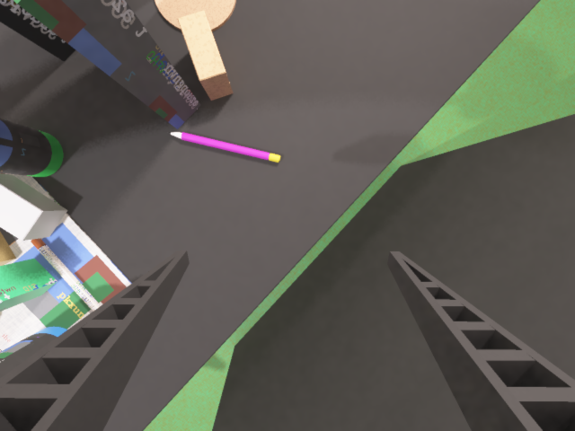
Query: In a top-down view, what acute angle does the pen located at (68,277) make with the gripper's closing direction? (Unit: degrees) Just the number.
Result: 51
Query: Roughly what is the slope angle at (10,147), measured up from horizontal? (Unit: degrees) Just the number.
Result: 90
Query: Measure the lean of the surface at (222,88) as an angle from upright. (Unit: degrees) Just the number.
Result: 0
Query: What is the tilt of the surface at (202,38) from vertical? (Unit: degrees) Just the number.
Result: 90
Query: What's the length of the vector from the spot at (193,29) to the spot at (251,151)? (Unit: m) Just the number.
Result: 0.128
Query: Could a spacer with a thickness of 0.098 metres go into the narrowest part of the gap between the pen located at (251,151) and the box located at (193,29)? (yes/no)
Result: No.
